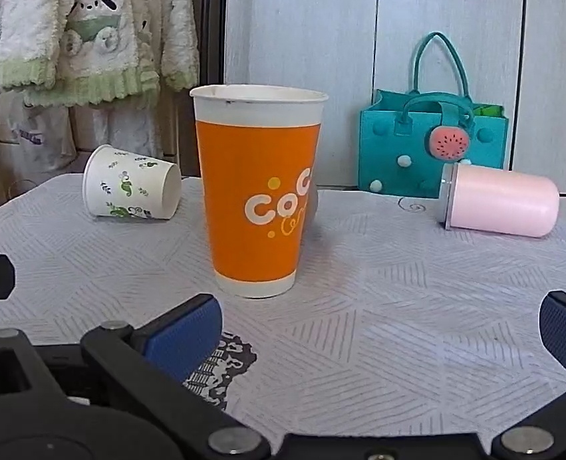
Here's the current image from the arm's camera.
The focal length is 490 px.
Please determine how far apart the teal bag seen at column 430, row 148 and the point at column 134, row 357 are.
Answer:
89.7 cm.
which one closer to camera, the pink cup seen at column 500, row 199 or the teal bag seen at column 430, row 148?
Answer:
The pink cup.
Which of the point at column 304, row 325 or the point at column 145, row 5 is the shorter distance from the camera?
Answer:
The point at column 304, row 325.
Which is further off, the point at column 263, row 209 or the point at column 134, row 357?
Answer:
The point at column 263, row 209.
Taking depth into account, what's the distance between the pink cup seen at column 500, row 199 and the point at column 99, row 74?
Answer:
72.7 cm.
is the point at column 330, row 88 more distant from the lens than the point at column 99, row 74
True or false?
Answer:
True.
What's the camera's distance to the point at column 339, row 152?
Answer:
114.7 cm.
